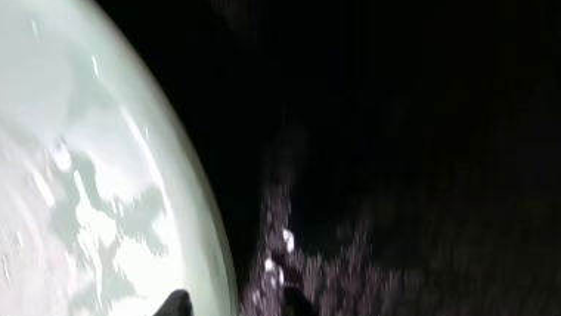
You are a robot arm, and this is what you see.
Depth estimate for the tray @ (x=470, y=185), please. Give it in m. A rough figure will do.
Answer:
0.11m.
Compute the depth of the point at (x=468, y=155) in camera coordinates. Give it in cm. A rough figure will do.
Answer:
11cm.
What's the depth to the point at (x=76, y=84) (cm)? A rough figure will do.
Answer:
10cm.
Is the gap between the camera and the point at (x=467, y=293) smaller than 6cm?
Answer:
No.
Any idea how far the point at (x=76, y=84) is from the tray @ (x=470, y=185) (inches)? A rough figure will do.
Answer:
3in.
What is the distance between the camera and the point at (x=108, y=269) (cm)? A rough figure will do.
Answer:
11cm.
